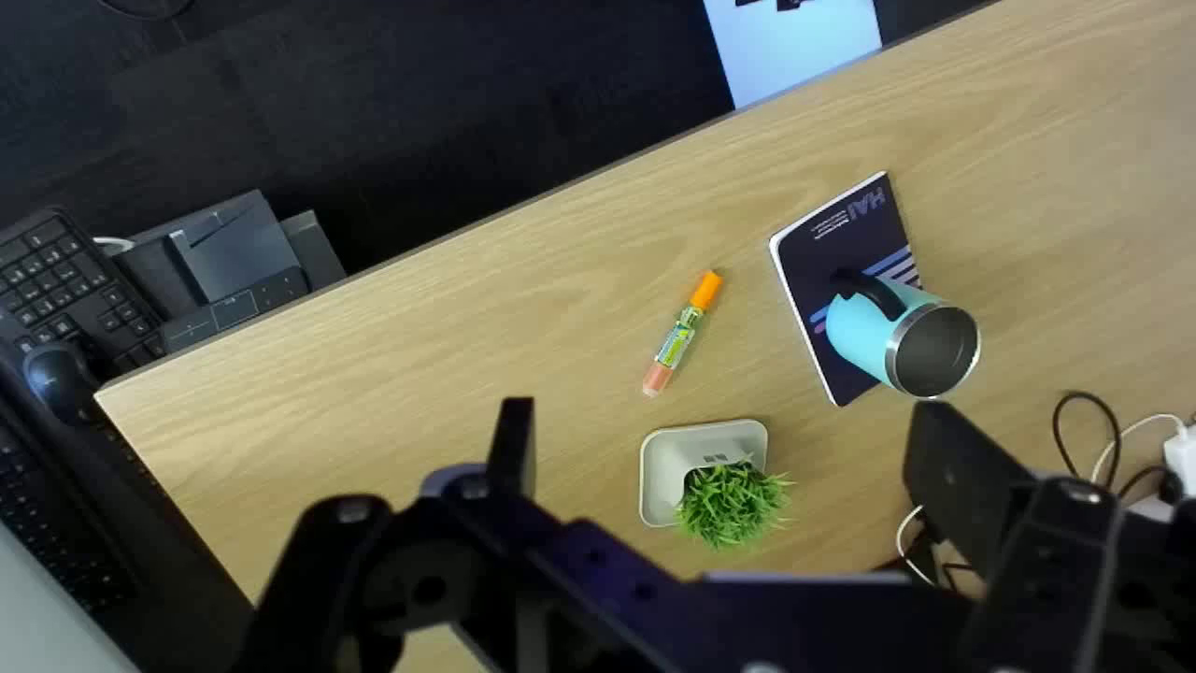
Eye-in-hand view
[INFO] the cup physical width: 3.5 in
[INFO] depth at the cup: 24.0 in
